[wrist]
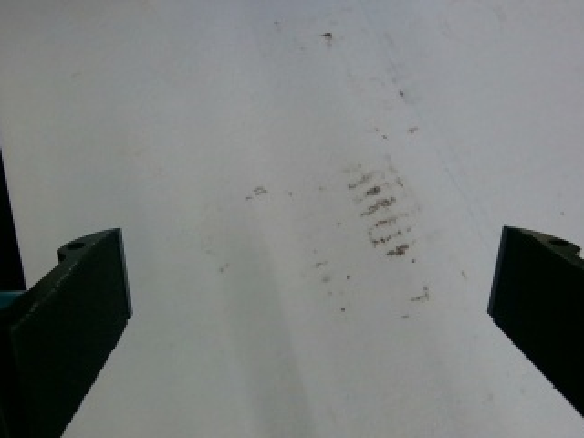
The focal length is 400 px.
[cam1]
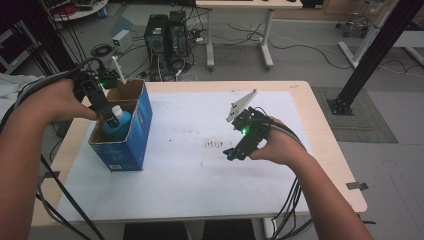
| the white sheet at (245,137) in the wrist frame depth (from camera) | 287mm. |
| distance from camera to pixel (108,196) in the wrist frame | 263mm. |
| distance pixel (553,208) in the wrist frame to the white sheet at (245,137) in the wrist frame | 230mm. |
